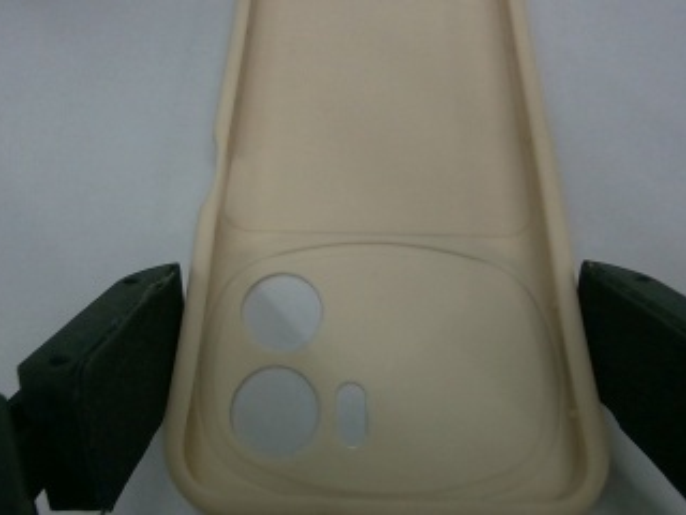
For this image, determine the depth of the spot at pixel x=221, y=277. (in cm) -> The spot at pixel x=221, y=277 sits about 9.3 cm away.
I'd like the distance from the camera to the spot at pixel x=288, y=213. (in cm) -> Its depth is about 9.9 cm.
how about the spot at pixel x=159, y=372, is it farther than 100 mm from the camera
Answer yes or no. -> No.
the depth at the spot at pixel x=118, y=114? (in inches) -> About 5.0 in from the camera.
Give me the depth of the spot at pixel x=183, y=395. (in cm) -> 8.2 cm or so.
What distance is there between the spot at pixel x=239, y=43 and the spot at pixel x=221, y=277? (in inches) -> About 3.2 in apart.
